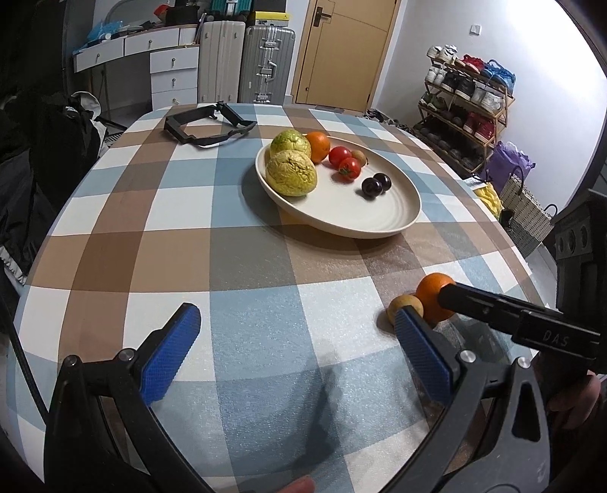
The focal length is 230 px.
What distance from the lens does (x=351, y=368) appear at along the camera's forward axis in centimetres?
13.6

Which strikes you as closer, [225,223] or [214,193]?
[225,223]

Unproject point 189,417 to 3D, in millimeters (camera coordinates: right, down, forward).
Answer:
(-64, 106, 95)

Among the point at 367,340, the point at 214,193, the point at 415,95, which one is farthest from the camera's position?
the point at 415,95

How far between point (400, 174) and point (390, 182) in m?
0.031

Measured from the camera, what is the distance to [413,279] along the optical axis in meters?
0.200

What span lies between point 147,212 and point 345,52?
2.406 m

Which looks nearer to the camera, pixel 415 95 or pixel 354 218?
pixel 354 218

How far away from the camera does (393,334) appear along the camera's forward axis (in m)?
0.158

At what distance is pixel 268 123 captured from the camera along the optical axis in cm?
39.3

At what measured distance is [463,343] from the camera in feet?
0.511

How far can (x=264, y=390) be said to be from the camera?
0.388 feet

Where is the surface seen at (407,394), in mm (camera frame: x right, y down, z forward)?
(78, 112, 125)

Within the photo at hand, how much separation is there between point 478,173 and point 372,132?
4.053 ft

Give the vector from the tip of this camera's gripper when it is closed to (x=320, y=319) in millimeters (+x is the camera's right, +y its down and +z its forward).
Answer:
(17, 24, 29)

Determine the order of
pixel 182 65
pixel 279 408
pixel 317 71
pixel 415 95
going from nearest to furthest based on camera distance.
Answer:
1. pixel 279 408
2. pixel 182 65
3. pixel 415 95
4. pixel 317 71

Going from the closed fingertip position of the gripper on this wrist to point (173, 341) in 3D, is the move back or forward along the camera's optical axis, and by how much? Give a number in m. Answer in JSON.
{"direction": "back", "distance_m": 0.051}

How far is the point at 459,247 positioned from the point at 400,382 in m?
0.201

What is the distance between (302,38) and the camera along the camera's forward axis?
1.520 meters

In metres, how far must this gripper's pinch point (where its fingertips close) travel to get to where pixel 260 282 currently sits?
0.050

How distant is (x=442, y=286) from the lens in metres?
0.154

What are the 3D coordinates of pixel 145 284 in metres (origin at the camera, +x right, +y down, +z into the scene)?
(-0.116, 0.036, 0.148)

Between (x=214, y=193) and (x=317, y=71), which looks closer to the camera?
(x=214, y=193)

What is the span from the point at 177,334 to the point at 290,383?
79 mm

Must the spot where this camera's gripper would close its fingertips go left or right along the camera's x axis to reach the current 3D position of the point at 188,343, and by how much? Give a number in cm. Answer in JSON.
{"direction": "left", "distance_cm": 5.1}

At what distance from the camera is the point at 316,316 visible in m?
0.161

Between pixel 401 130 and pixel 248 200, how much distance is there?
0.536 metres
